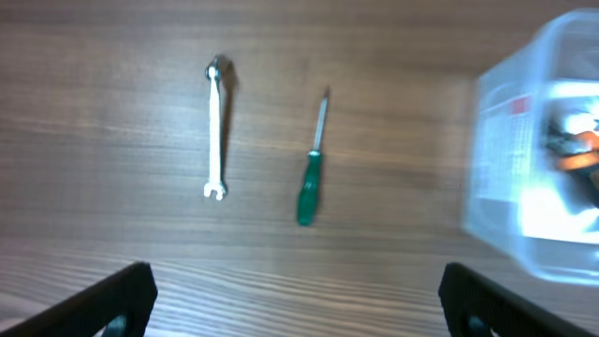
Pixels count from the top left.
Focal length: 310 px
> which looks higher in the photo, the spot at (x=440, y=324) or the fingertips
The fingertips
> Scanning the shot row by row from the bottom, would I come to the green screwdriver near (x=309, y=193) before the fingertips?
No
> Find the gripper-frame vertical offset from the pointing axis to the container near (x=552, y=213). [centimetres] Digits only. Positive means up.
-10.0
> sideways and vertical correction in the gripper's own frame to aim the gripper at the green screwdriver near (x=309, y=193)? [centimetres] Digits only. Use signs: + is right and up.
[0.9, -7.7]
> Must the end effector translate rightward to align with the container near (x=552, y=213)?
Yes
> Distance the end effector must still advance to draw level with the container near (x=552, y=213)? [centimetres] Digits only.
18.1
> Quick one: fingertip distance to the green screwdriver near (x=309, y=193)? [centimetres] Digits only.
19.8
